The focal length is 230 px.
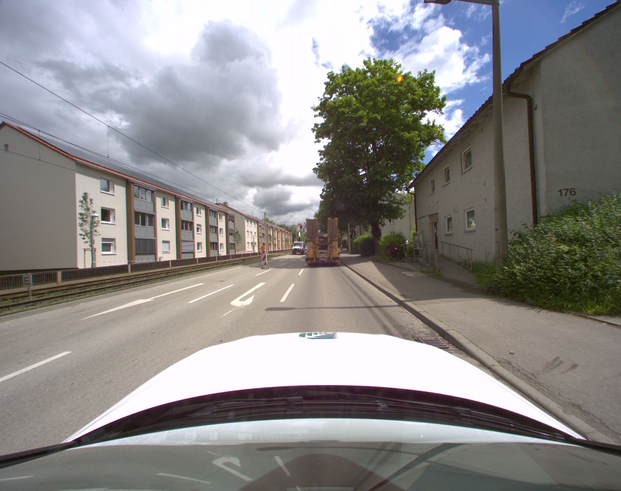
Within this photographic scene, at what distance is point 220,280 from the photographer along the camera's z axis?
11088 millimetres

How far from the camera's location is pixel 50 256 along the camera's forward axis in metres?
17.8

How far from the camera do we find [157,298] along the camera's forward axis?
7.25 metres

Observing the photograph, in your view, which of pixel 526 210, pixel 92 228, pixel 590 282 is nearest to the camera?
pixel 590 282

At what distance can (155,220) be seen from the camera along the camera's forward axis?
2509cm

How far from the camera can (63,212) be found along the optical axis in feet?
58.5

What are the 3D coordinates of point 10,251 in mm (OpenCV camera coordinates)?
(-23646, 566, 18067)

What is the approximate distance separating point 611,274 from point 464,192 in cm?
760

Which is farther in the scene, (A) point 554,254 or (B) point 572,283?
(A) point 554,254

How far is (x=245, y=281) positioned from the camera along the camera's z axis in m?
10.4

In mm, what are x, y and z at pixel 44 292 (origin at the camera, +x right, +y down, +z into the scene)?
(-11809, 2105, 10168)

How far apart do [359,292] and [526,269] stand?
13.6ft

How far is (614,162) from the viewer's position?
6146 millimetres

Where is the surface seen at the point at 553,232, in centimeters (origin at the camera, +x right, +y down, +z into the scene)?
(549, -26, 535)

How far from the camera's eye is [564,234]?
512 cm

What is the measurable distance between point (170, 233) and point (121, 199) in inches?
280

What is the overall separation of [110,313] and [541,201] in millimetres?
11740

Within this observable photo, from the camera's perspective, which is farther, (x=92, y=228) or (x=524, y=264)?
(x=92, y=228)

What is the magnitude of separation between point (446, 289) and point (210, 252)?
36.0 m

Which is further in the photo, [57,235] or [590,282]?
[57,235]

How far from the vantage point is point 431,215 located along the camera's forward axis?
50.9 ft

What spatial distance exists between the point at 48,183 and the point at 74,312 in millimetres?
19910

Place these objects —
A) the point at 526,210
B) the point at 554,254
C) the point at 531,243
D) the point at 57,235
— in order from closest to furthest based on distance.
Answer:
1. the point at 554,254
2. the point at 531,243
3. the point at 526,210
4. the point at 57,235
